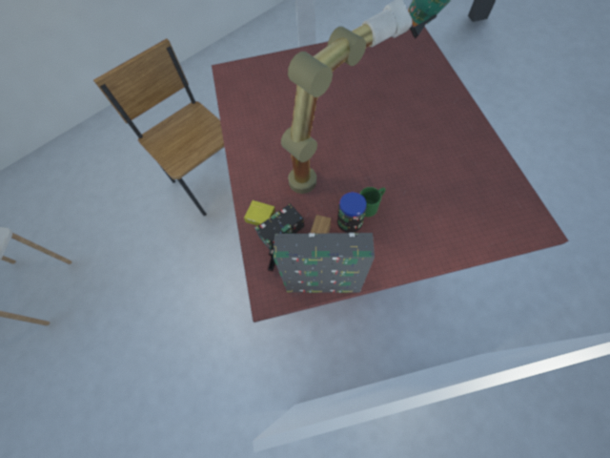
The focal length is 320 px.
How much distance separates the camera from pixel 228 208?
213.8 cm

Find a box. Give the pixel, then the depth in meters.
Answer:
(280, 225), 0.957 meters

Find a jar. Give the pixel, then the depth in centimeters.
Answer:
[351,212], 89.9 centimeters

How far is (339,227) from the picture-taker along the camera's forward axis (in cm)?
100.4

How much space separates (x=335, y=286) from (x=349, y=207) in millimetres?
228

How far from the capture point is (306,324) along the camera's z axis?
1780mm

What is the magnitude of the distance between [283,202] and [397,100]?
633 millimetres

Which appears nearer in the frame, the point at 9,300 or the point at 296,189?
the point at 296,189

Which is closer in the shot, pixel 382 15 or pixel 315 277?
pixel 315 277

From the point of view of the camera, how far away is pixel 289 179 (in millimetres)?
1069

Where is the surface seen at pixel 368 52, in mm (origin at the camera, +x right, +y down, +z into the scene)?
(278, -775, 1381)

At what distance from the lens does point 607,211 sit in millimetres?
1989

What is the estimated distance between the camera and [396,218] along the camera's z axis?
102.3 cm

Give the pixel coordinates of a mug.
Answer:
(372, 198)

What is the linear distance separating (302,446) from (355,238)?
1349 millimetres

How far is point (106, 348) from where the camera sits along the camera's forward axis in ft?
5.836

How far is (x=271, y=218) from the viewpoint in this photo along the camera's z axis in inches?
38.14

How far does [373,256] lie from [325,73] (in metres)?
0.433

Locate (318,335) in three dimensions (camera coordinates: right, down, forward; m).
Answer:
(0.077, 0.591, 1.752)

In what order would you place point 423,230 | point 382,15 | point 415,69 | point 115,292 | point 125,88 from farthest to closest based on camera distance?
point 115,292, point 125,88, point 415,69, point 423,230, point 382,15
